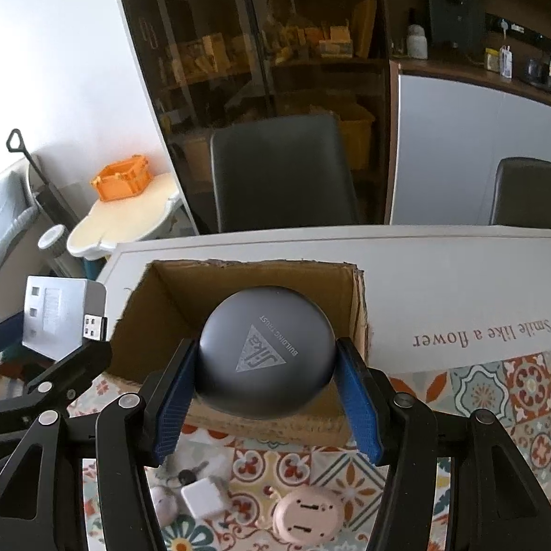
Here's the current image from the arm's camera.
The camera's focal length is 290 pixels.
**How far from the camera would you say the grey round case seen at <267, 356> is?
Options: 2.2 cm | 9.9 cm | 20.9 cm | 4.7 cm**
9.9 cm

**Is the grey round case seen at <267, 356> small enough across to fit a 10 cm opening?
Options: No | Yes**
Yes

